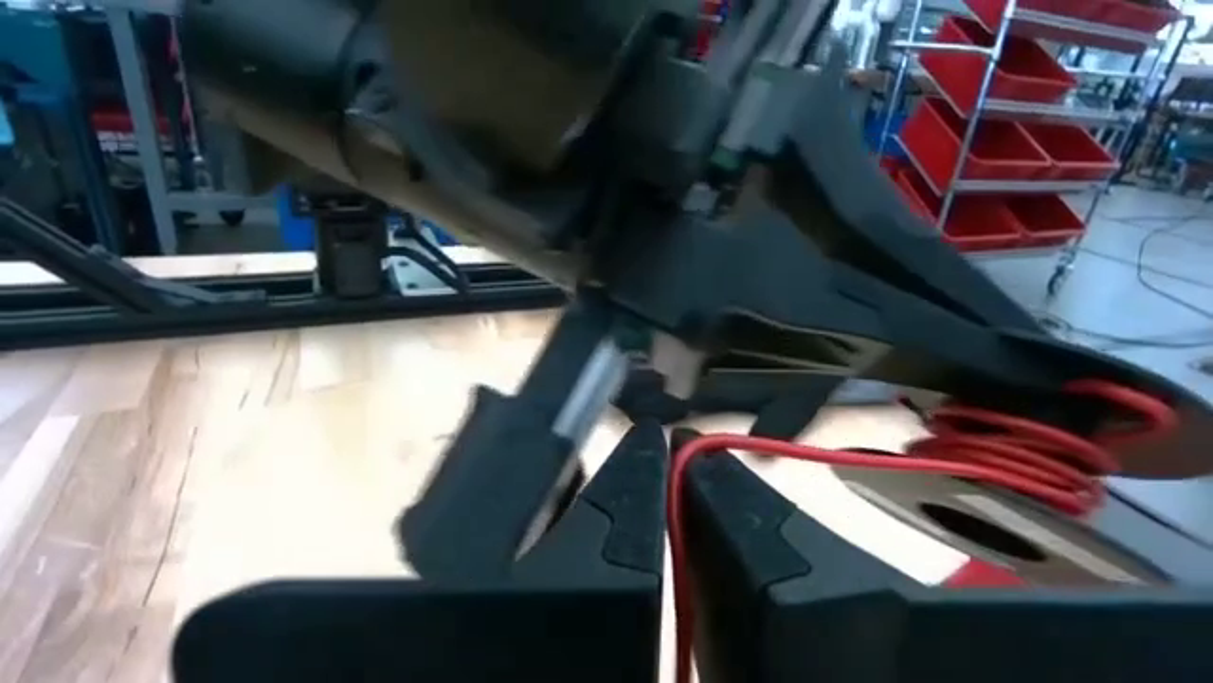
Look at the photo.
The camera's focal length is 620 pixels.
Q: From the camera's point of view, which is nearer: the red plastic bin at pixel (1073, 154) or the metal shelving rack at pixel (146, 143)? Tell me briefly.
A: The metal shelving rack is the nearer one.
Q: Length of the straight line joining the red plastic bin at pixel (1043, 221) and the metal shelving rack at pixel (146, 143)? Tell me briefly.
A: Best guess: 3826 mm.
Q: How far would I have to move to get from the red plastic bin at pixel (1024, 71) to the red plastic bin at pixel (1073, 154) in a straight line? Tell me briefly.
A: approx 663 mm
